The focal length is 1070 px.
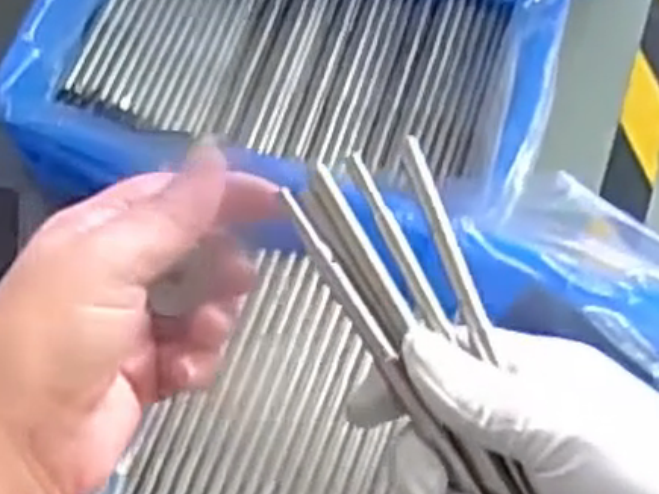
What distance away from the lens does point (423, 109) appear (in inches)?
35.57

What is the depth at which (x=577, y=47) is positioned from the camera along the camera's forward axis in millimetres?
1023

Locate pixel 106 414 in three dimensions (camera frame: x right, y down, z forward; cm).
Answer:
(-7.4, 5.5, 36.0)

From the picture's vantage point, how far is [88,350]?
32.3cm

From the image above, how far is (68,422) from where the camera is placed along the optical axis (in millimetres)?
324

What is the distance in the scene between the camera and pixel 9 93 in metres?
0.836

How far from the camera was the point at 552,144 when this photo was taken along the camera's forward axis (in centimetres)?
98.2

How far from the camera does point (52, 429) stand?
1.048 feet

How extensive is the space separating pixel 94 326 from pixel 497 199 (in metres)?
0.532

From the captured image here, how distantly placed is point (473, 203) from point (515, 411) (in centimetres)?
48.3

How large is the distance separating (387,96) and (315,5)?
0.412ft

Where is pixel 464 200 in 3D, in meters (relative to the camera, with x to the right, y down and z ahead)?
(0.104, -0.037, 0.840)

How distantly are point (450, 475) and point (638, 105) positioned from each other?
2.318 ft

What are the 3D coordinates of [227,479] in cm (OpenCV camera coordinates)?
(-6.4, 14.5, 68.8)

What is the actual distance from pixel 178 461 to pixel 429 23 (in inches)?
18.22

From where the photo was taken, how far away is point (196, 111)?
92.5 centimetres

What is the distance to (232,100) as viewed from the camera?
93.1cm
